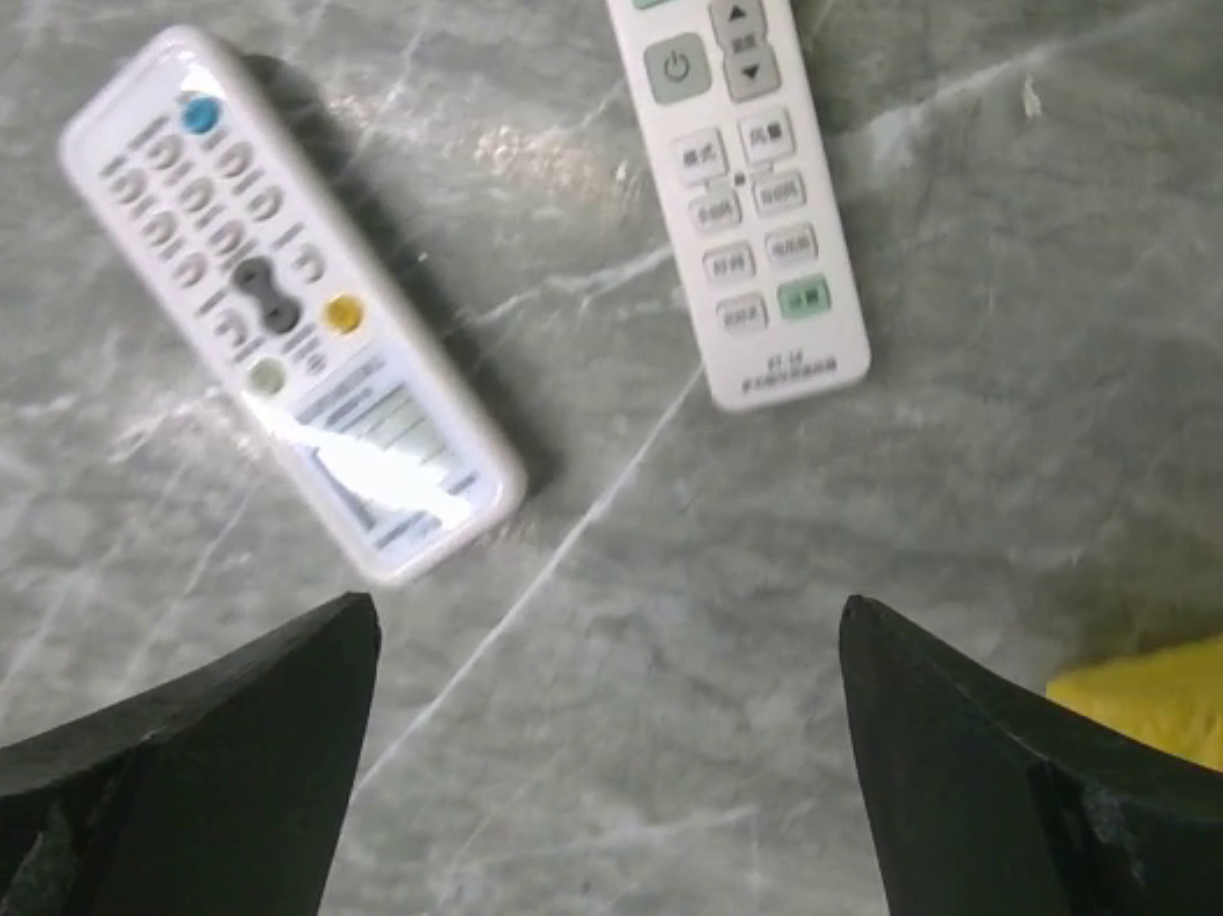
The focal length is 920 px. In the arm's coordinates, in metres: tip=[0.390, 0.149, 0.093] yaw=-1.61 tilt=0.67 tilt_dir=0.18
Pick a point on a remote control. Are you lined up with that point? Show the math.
Remote control: at (182, 156)
Where the gripper would land if it went straight down: (673, 508)
Offset right in the picture ≈ -0.108 m
Offset up in the picture ≈ 0.082 m
Picture right, in the arm's axes = (cos(yaw), sin(yaw)) = (cos(-1.61), sin(-1.61)) = (-0.039, -0.999)
Picture up, in the arm's axes = (-sin(yaw), cos(yaw)) = (0.999, -0.039)
Move = offset right × picture right + offset up × picture up = -0.108 × (-0.039, -0.999) + 0.082 × (0.999, -0.039) = (0.086, 0.105) m
New position = tip + move = (0.390, 0.149) + (0.086, 0.105) = (0.476, 0.254) m
Length of the move = √(0.086² + 0.105²) = 0.136 m
Lined up (within 0.02 m)? 0.136 ≥ 0.02, so no
